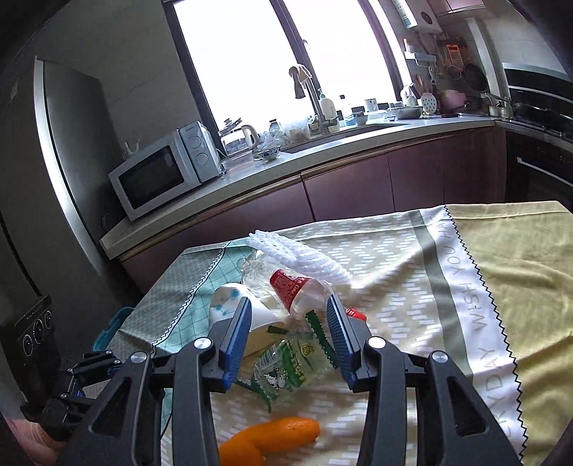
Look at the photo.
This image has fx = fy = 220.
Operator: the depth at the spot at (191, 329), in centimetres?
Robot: 28.1 centimetres
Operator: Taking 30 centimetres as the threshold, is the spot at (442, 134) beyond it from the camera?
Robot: yes
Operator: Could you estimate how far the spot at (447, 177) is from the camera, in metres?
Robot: 0.813 metres
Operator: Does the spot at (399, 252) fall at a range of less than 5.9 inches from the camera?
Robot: no
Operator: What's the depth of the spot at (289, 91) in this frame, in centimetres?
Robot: 110.8 centimetres
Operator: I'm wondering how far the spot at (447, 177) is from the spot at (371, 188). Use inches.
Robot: 18.8 inches
